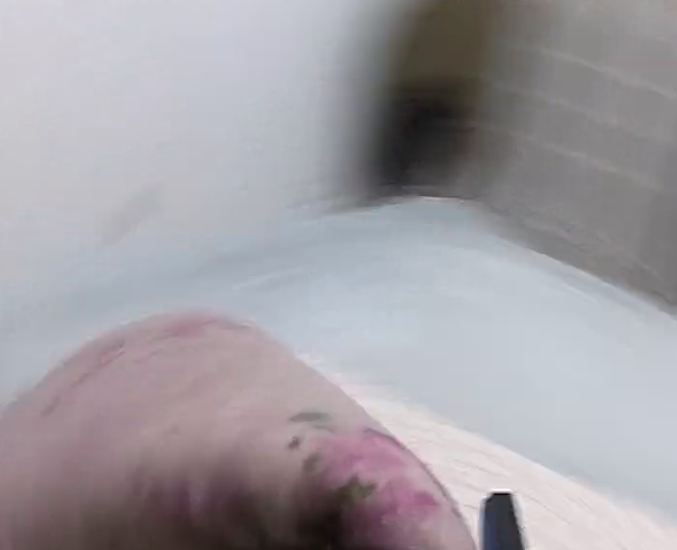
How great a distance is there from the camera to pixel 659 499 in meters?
0.396

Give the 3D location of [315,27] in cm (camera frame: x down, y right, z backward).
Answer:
(-76.8, -9.4, -172.9)

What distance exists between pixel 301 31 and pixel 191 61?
405 millimetres

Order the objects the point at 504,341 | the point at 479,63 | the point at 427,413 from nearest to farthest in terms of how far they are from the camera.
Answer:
1. the point at 427,413
2. the point at 504,341
3. the point at 479,63

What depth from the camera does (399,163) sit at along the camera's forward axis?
2.199 metres

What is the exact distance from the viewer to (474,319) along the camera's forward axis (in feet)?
2.321

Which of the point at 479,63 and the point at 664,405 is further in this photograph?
the point at 479,63

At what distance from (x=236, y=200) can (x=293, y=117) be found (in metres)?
0.324

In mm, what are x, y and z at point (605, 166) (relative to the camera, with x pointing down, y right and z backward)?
(-403, 905, -1893)

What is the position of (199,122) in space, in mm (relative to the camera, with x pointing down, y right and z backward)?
(-408, -375, -1513)

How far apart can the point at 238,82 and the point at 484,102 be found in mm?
989

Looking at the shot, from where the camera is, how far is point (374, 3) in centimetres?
191.2

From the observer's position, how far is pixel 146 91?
4.410 ft

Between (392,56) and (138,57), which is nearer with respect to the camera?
(138,57)

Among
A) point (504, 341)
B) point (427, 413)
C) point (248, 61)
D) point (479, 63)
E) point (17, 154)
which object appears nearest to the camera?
point (427, 413)

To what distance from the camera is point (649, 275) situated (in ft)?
6.112

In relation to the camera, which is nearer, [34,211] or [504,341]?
[504,341]

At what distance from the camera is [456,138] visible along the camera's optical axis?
7.092 feet

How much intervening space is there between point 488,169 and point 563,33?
1.943 ft

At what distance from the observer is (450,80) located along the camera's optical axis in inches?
77.43

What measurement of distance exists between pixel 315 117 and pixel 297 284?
1.324 metres

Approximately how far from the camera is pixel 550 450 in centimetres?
44.4

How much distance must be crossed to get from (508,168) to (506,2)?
0.641 metres
